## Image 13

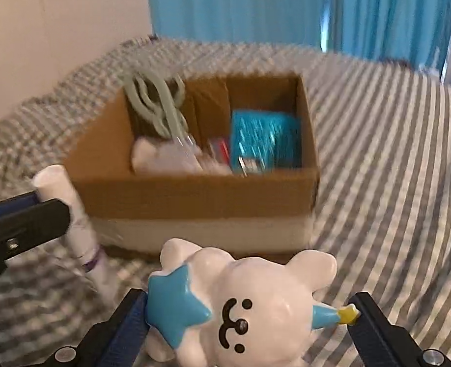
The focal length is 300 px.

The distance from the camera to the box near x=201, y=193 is 211 millimeters.
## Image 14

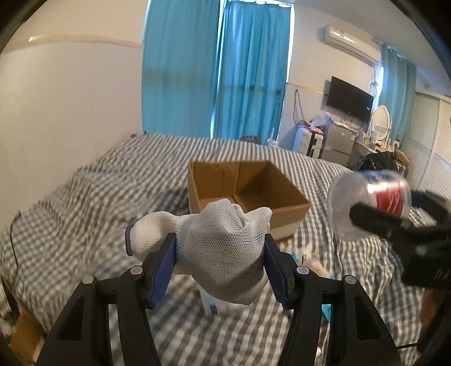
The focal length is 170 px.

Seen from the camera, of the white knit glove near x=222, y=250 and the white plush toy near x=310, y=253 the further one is the white plush toy.
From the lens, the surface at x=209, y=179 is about 399 millimeters away.
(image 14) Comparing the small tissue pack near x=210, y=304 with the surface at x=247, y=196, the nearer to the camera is the small tissue pack near x=210, y=304.
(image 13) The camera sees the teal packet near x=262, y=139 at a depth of 286 millimeters.
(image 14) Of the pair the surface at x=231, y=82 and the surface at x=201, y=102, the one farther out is the surface at x=231, y=82.
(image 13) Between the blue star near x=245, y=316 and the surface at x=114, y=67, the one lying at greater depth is the surface at x=114, y=67.
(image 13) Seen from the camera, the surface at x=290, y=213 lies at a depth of 219 millimeters.
